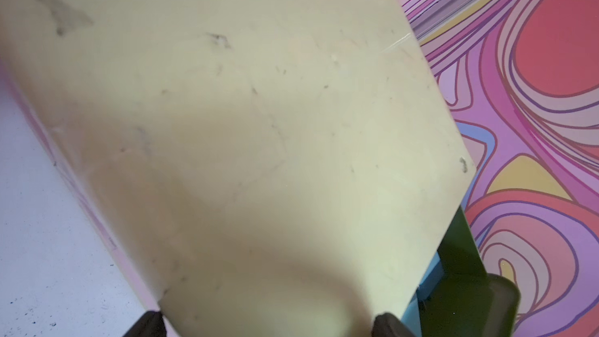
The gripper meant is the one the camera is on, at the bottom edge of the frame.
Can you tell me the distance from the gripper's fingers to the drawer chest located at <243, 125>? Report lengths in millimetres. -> 67 mm
